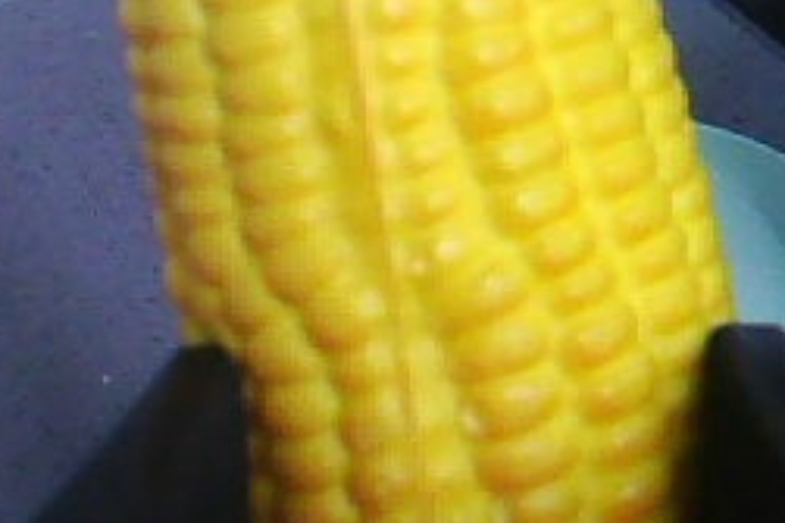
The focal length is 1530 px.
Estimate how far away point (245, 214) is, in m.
0.109
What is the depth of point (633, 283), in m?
0.112
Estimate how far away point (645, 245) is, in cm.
11.4
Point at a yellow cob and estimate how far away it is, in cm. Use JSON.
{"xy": [436, 201], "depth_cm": 10.7}
